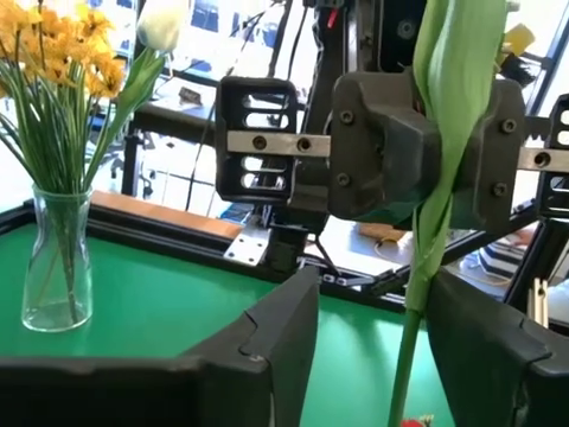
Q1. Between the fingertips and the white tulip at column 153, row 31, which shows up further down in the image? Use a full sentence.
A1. In the image, the fingertips appear further down.

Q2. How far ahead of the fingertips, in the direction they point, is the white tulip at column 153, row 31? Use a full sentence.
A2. The approach depth from the fingertips to the white tulip at column 153, row 31 is about 238mm.

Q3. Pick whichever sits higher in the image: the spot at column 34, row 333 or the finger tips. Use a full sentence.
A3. The finger tips are higher in the image.

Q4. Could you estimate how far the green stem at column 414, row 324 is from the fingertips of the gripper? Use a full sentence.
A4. The distance separating the green stem at column 414, row 324 from the fingertips is 16mm.

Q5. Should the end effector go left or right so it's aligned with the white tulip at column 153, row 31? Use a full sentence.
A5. The lateral correction needed for the white tulip at column 153, row 31 is to the left.

